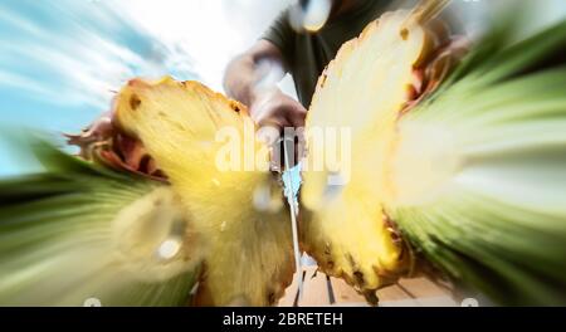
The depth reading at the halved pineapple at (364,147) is 16.2 in.
